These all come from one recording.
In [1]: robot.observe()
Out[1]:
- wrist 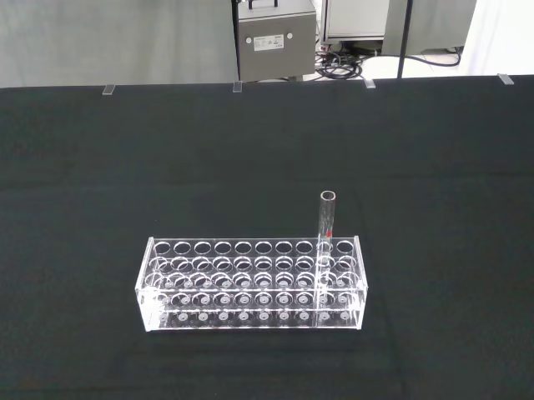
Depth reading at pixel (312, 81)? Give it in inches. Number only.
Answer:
42
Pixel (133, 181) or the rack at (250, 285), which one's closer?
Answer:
rack at (250, 285)
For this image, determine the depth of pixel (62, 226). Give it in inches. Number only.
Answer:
29
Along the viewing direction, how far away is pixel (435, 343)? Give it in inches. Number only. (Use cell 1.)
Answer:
23
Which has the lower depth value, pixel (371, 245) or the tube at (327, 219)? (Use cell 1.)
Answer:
tube at (327, 219)
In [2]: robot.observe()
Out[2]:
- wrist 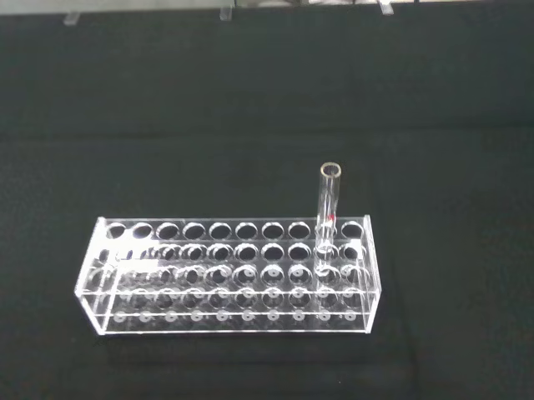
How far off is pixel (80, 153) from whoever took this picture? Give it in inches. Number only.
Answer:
25
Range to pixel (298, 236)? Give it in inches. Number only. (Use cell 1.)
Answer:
28
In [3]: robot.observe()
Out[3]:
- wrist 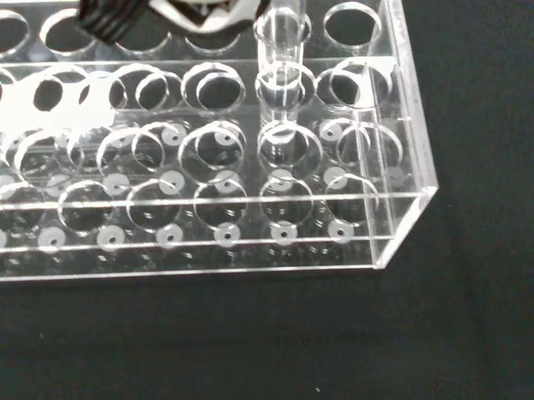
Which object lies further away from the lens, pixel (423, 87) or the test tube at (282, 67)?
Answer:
pixel (423, 87)
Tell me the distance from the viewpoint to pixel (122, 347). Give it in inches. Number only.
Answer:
8
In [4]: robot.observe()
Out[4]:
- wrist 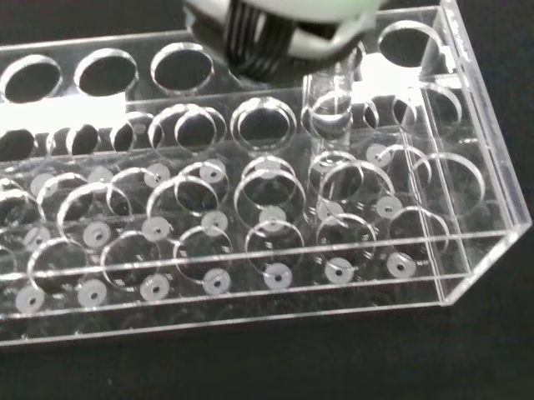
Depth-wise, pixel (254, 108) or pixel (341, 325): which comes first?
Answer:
pixel (341, 325)
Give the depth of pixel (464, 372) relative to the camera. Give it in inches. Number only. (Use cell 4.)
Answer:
7
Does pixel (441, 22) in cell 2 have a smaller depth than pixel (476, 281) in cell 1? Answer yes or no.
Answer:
No
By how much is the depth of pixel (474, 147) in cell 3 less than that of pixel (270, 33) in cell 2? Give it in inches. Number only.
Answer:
23
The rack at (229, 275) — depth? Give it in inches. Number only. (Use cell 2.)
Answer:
19
